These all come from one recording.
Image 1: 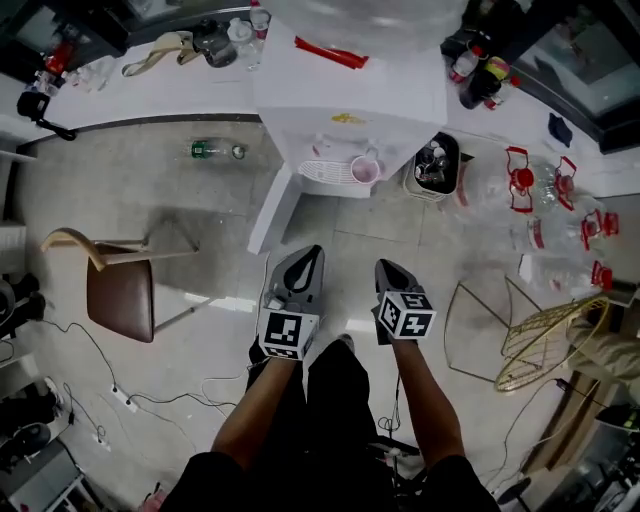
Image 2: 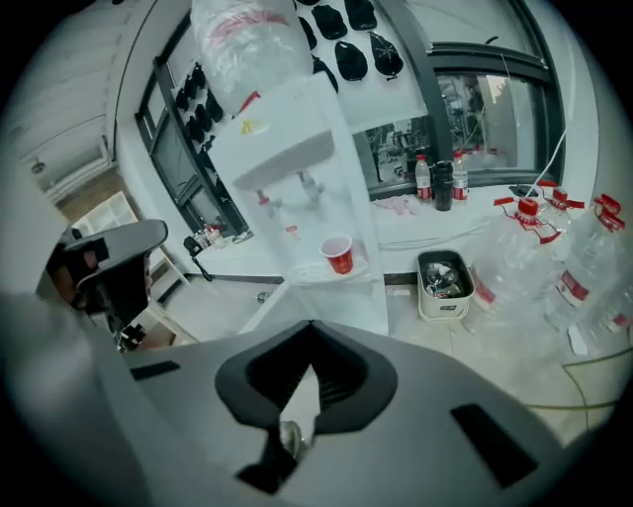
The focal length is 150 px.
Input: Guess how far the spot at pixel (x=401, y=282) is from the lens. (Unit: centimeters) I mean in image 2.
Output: Estimated at 72.4 centimeters.
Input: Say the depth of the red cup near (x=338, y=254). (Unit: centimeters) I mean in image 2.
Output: Estimated at 30.6 centimeters.
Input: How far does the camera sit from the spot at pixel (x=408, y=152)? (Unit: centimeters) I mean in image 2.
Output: I'd say 66.9 centimeters.
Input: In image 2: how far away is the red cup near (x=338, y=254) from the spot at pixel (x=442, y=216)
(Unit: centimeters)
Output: roughly 53.2 centimeters
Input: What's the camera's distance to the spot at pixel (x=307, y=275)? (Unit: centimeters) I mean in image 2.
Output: Looks like 40.2 centimeters.
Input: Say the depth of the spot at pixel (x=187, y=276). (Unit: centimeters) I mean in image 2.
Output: I'd say 216.3 centimeters.
